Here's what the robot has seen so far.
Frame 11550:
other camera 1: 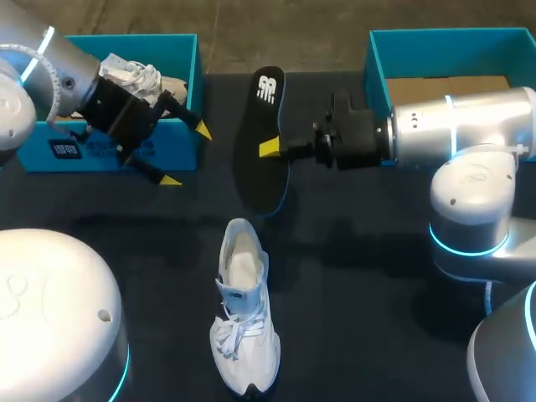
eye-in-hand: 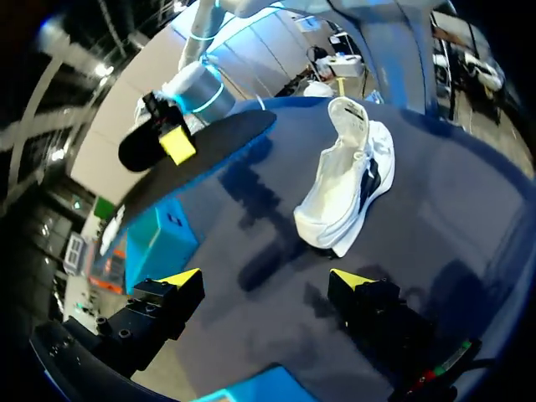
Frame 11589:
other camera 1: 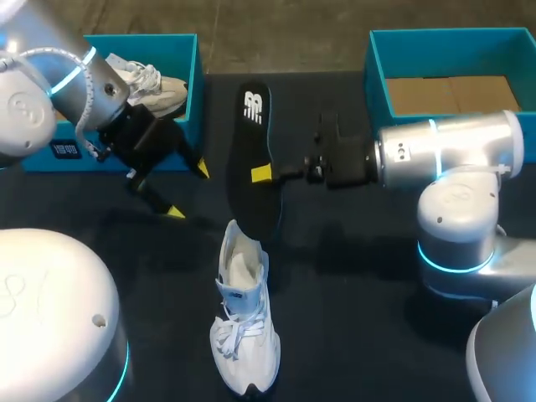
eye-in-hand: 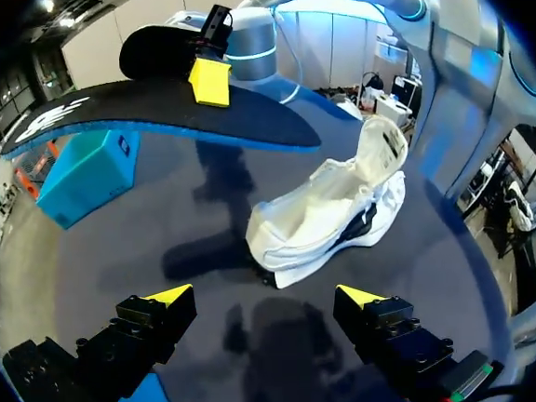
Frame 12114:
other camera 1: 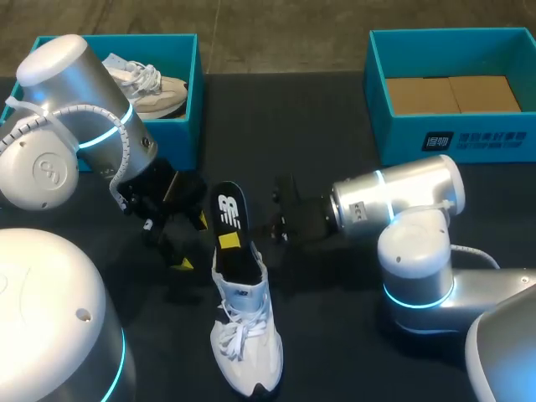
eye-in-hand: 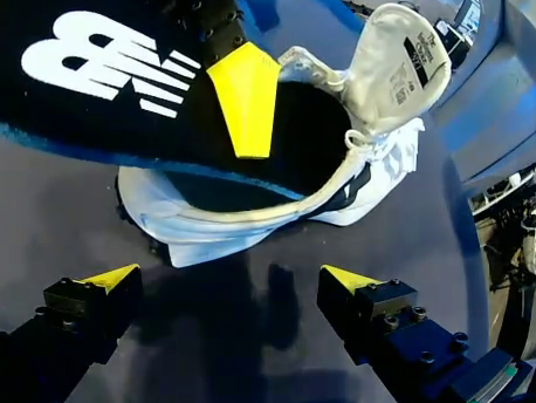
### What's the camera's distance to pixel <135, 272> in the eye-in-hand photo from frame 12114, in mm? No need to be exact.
91 millimetres from the camera.

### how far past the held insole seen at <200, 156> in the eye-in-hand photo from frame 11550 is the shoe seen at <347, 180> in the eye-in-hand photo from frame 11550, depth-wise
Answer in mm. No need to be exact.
The shoe seen at <347, 180> in the eye-in-hand photo from frame 11550 is 116 millimetres farther back.

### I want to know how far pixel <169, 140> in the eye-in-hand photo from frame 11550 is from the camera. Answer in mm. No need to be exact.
145 millimetres.

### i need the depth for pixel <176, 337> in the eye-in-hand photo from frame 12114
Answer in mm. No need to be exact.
Depth: 168 millimetres.

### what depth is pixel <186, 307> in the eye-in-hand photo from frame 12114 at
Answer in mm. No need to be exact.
It's 179 millimetres away.

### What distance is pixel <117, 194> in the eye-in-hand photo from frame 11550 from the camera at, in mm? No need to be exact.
It's about 1899 millimetres away.

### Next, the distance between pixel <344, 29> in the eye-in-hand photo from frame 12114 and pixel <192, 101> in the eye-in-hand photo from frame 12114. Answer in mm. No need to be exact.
Straight line: 450 millimetres.

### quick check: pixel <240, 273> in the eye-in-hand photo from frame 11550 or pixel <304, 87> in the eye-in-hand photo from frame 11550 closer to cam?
That's pixel <240, 273> in the eye-in-hand photo from frame 11550.

